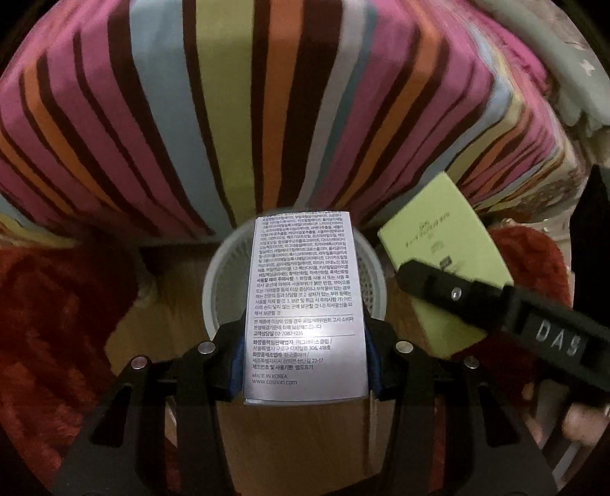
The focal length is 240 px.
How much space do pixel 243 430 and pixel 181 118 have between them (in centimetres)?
63.2

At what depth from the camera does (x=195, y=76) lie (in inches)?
3.84

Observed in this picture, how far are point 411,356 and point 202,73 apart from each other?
6.66 inches

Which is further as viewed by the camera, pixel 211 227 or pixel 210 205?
pixel 211 227

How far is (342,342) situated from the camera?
8.2 cm

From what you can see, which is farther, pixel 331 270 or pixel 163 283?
pixel 163 283

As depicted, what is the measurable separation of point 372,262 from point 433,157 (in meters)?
0.171

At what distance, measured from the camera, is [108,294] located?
0.238m

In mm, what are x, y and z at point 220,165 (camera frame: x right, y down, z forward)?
(-72, -70, 182)

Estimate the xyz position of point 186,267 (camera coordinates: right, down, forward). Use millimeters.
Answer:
(-265, 44, 475)

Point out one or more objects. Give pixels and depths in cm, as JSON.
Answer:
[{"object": "white printed carton", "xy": [305, 305], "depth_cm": 9.0}, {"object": "white slatted waste bin", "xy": [217, 282], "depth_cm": 28.5}]

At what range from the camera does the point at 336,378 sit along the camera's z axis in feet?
0.244

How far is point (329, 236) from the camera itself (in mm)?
107

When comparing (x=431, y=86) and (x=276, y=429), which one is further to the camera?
(x=276, y=429)

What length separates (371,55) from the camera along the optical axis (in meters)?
0.104

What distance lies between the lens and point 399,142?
19.0 centimetres

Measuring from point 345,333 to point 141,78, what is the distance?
0.170m

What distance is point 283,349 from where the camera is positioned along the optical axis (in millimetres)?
81
